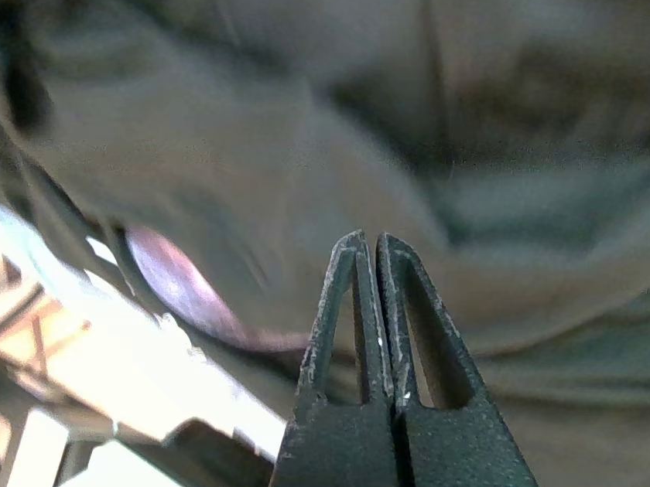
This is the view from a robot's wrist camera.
(1) Checking: how far is pixel <460, 72> from the dark cloth located at <610, 400>?
Solution: Best guess: 11.3cm.
(2) I need the actual distance from pixel <486, 165> to pixel <461, 186>, not the on-screen one.
Solution: Best guess: 1.0cm.
(3) 6.4cm: is the dark cloth located at <610, 400> farther than that from the camera? True or false?
Solution: True.
